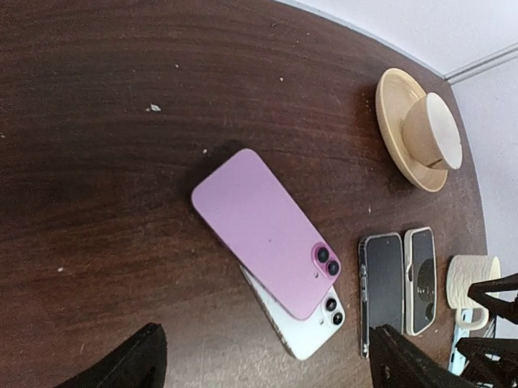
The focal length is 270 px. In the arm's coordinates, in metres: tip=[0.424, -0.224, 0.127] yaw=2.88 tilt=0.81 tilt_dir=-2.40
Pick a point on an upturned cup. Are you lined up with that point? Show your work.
Upturned cup: pixel (433, 130)
Spot straight below the gripper: (192, 303)
Gap right in the picture: about 0.264 m
Gap up in the picture: about 0.191 m
Picture right, in the arm's axes = (cos(yaw), sin(yaw)) = (cos(2.88), sin(2.88)) = (-0.966, 0.259)
Picture up, in the arm's axes = (-sin(yaw), cos(yaw)) = (-0.259, -0.966)
Move = gap right * picture right + gap up * picture up = 0.264 * (-0.966, 0.259) + 0.191 * (-0.259, -0.966) = (-0.304, -0.116) m
New position = tip + move = (0.424, -0.224) + (-0.304, -0.116) = (0.120, -0.340) m
Length of the move = sqrt((-0.304)^2 + (-0.116)^2) = 0.325 m
Lined up (within 0.02 m)? 0.325 >= 0.02, so no
